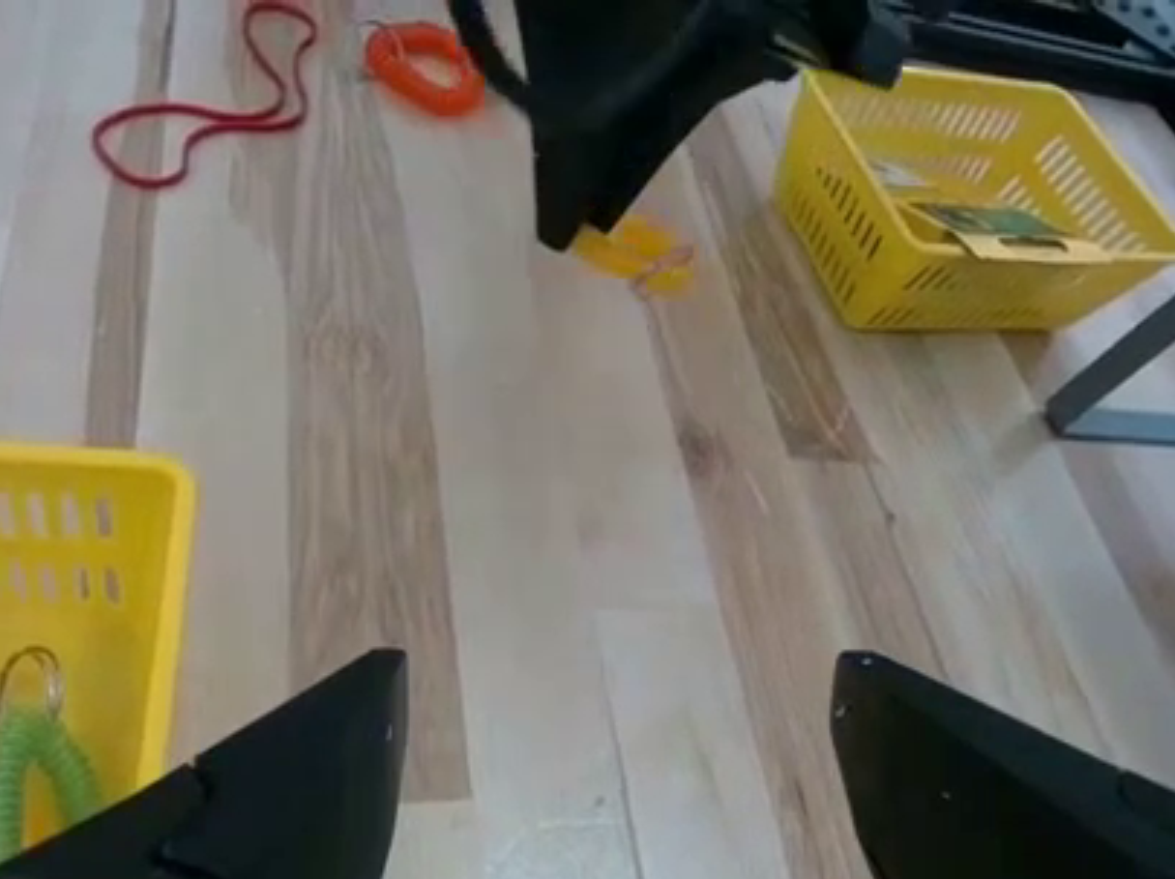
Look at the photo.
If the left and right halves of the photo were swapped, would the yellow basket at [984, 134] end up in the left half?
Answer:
yes
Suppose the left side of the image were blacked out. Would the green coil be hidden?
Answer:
yes
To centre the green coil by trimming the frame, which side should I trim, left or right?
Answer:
right
